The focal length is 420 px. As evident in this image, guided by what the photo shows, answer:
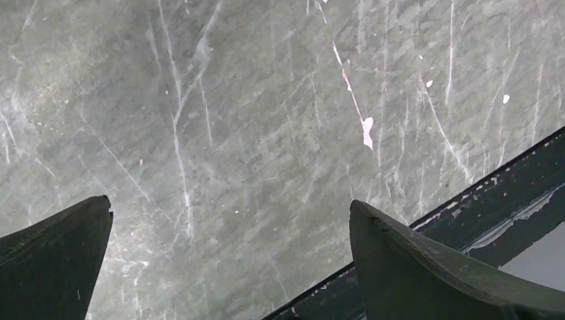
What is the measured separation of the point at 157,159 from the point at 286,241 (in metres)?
0.152

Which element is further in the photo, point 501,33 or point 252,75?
point 501,33

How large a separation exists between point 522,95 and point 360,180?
21.9 centimetres

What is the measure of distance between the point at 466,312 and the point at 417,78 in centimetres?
38.9

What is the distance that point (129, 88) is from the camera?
330 mm

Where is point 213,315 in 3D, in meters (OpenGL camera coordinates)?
(-0.068, -0.152, -0.404)

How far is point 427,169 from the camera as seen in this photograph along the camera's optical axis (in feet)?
1.522

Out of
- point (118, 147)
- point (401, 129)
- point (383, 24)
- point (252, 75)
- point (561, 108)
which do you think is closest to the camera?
point (118, 147)

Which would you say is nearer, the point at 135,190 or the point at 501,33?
the point at 135,190

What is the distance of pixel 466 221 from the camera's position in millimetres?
501

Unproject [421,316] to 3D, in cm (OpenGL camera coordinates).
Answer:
(2.9, -3.3, -9.2)

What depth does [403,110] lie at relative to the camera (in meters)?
0.436

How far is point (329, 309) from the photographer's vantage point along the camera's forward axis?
45.3 cm

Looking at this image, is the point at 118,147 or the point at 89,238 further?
the point at 118,147

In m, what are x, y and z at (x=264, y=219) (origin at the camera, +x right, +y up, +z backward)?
(-0.018, -0.057, -0.403)

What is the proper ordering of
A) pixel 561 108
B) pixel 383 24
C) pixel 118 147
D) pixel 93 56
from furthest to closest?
pixel 561 108, pixel 383 24, pixel 118 147, pixel 93 56

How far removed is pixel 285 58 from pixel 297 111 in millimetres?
49

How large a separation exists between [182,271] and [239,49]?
20.8 cm

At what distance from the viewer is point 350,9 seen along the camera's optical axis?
390 millimetres

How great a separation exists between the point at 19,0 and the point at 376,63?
0.308 metres

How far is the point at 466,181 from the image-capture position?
488mm

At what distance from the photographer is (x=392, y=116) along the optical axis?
433mm

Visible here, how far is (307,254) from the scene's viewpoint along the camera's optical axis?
1.411 ft
